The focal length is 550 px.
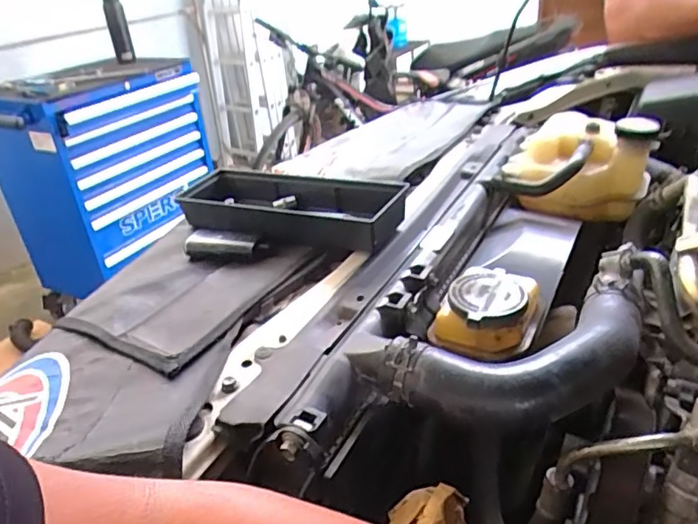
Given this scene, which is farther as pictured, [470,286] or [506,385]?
[470,286]

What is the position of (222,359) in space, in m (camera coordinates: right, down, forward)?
(-0.108, 0.083, 0.470)

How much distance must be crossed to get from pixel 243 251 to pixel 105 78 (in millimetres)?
1398

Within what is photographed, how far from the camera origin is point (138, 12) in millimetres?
2505

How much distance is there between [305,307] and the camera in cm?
52.5

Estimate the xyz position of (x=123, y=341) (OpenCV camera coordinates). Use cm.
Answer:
(-20.4, 7.2, 50.0)

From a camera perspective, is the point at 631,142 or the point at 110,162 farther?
the point at 110,162

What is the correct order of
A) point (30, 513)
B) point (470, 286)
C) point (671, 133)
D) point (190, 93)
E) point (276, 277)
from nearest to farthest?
point (30, 513)
point (470, 286)
point (276, 277)
point (671, 133)
point (190, 93)

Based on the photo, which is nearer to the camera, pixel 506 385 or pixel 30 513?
pixel 30 513

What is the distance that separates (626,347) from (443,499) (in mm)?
179

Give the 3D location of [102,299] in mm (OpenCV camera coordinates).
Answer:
(-251, 38, 562)

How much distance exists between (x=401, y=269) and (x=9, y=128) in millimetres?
1356

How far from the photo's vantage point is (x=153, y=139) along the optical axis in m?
2.046

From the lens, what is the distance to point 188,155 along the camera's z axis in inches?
87.98

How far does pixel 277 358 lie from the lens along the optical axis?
46.0cm

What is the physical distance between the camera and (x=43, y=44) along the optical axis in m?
1.748

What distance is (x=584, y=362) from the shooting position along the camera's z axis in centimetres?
40.0

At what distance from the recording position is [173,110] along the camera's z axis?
2097mm

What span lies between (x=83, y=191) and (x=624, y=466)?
1.721 meters

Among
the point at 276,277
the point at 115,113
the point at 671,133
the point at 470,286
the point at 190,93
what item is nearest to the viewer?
the point at 470,286

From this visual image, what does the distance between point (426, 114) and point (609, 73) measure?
36.7 cm

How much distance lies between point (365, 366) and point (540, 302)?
0.181 m

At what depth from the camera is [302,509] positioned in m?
0.245
